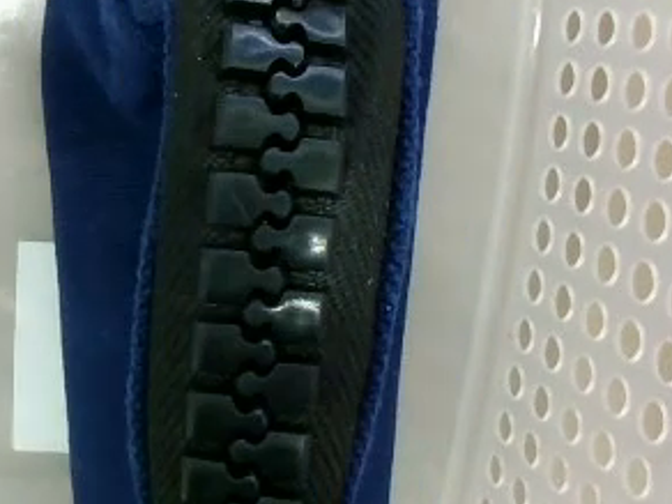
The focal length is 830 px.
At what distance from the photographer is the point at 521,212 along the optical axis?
0.622 feet

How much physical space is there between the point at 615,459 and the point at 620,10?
9.0 cm

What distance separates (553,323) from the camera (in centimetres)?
18.0

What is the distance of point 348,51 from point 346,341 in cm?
2.7

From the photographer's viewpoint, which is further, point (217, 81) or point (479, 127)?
point (479, 127)

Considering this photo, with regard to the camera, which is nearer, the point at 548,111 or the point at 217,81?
the point at 217,81

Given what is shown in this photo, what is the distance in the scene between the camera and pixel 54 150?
153mm

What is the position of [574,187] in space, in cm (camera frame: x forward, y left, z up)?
(17.4, -5.1, 1.4)

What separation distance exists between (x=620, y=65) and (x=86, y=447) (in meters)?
0.13

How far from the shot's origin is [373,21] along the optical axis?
0.261 ft

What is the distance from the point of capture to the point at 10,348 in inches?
6.83

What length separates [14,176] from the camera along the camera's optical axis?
0.542 ft

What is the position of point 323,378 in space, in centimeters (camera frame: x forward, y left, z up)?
(7.8, 0.1, -1.2)

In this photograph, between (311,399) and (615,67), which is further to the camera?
(615,67)

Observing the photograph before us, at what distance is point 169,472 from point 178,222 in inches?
0.97

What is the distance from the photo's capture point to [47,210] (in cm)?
16.9

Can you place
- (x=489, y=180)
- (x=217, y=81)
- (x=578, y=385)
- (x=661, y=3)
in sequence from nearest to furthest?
(x=217, y=81) → (x=661, y=3) → (x=578, y=385) → (x=489, y=180)

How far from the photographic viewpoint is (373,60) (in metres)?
0.08

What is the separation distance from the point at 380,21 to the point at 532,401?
125 millimetres

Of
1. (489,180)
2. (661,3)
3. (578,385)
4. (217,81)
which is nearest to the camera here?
(217,81)

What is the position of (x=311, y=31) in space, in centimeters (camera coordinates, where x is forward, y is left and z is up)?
(7.6, 0.2, 2.0)

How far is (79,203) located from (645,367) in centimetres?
11.2

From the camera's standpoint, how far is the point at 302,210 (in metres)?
0.08
